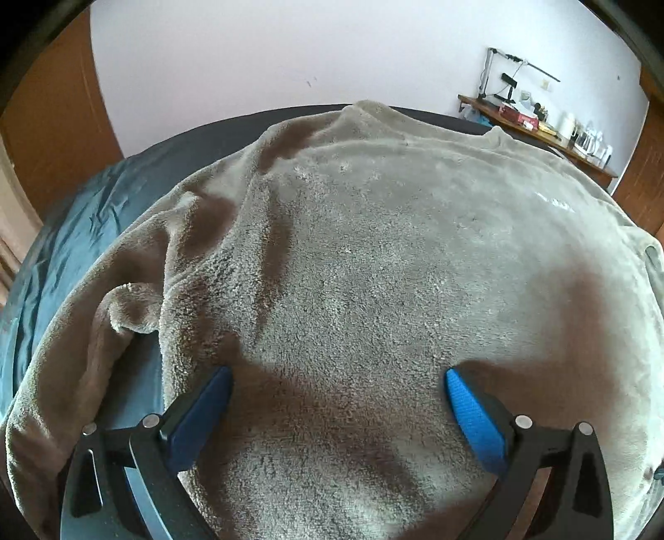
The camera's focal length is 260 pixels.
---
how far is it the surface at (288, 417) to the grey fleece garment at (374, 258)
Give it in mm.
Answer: Around 97 millimeters.
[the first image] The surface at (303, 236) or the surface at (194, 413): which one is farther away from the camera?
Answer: I think the surface at (303, 236).
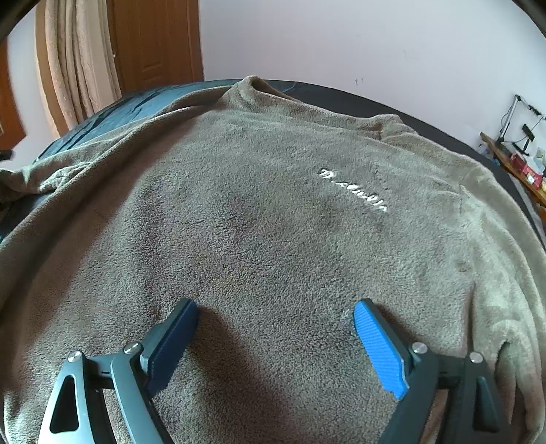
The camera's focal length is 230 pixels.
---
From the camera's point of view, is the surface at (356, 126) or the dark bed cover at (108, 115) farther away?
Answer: The farther one is the dark bed cover at (108, 115).
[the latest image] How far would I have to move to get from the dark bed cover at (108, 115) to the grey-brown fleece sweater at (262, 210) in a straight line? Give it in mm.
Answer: Just about 549 millimeters.
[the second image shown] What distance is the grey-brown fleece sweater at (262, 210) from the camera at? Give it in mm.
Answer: It's 154 millimeters away.
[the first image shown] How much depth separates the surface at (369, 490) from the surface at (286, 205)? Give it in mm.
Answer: Close to 89 millimeters.
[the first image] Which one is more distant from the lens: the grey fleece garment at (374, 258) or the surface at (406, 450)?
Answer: The grey fleece garment at (374, 258), by depth.
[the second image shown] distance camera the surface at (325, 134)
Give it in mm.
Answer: Looks like 235 millimeters.
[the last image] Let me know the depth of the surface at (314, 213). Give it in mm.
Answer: It's roughly 154 millimeters from the lens.
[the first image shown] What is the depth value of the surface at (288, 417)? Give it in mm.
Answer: 98 millimeters or so.
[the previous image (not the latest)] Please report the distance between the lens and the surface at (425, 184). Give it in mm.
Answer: It's roughly 189 millimeters from the lens.
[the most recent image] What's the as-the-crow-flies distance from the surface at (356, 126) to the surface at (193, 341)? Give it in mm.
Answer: I'd say 269 millimeters.
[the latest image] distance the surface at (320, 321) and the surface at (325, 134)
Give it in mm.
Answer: Straight line: 202 millimeters.
